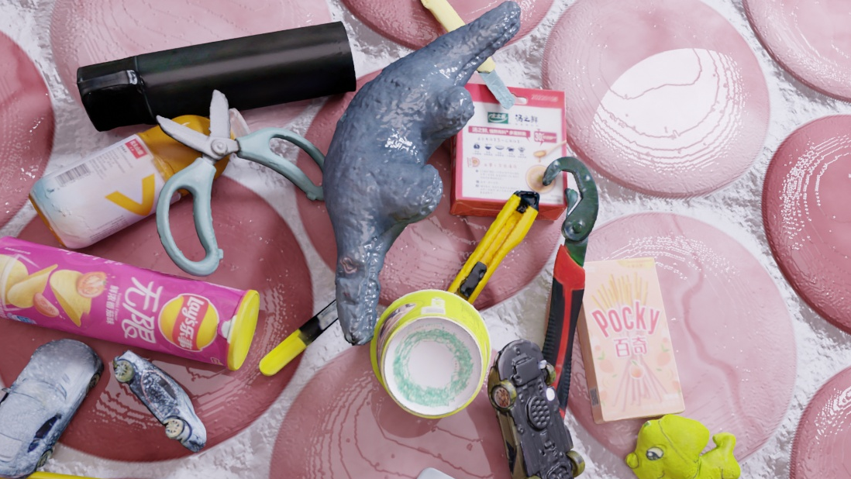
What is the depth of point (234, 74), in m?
0.633
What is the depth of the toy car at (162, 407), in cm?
59.9
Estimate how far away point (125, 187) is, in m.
0.606
